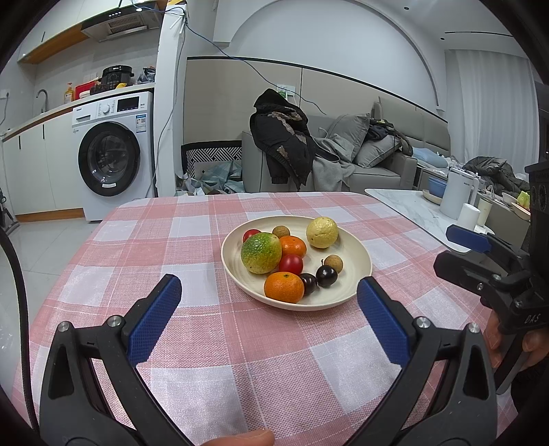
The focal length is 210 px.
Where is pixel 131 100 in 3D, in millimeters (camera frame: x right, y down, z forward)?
(-816, -680, 915)

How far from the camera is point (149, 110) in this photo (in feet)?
3.300

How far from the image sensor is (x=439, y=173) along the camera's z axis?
3.252 feet

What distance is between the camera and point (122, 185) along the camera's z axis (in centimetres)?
106.5

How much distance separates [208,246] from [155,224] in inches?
5.11

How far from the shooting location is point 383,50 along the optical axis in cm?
161.6

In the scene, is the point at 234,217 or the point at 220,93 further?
the point at 220,93

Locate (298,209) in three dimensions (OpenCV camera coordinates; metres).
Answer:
(0.063, -0.010, 0.453)

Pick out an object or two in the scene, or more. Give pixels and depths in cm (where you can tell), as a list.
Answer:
- white kettle (458, 197)
- green-yellow round fruit (261, 253): 23.0 cm
- cream plate (357, 252): 28.4 cm
- marble side table (412, 209): 75.3 cm
- yellow fruit (322, 232): 29.0 cm

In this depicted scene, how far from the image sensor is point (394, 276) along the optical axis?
25.7cm

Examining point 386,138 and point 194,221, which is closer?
point 194,221

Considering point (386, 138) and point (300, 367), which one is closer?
point (300, 367)

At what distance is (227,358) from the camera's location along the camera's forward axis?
0.151 m

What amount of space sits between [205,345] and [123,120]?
1.317 metres

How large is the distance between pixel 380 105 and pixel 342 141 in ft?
3.162

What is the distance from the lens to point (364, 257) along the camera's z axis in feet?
0.866

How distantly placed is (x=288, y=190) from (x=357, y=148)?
2.428 feet

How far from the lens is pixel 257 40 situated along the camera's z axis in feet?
4.571
